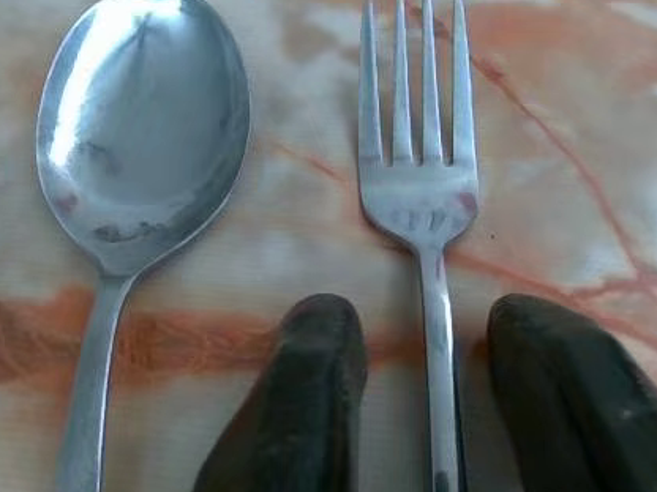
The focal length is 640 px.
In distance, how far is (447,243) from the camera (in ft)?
0.378

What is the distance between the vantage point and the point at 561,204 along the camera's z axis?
0.124 m

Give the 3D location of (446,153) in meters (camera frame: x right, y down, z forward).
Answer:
(0.023, -0.018, 0.127)

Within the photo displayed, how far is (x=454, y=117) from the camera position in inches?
5.09

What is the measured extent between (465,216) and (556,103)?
0.134ft

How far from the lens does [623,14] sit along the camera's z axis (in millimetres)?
148

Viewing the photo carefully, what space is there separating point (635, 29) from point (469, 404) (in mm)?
105

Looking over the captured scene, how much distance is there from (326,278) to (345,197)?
0.018 m

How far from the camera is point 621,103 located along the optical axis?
137mm

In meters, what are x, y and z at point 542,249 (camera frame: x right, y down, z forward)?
(0.040, 0.001, 0.118)

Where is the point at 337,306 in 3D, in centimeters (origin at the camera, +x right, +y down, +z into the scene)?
(0.1, 0.8, 8.6)

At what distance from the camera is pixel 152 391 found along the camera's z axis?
0.347ft

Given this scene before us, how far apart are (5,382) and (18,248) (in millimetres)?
26

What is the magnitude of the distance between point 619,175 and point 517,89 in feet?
0.097

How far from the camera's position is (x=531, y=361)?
7.8 centimetres

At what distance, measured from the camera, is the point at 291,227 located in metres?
0.121

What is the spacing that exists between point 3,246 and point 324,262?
60mm

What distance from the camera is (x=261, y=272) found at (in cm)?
11.6
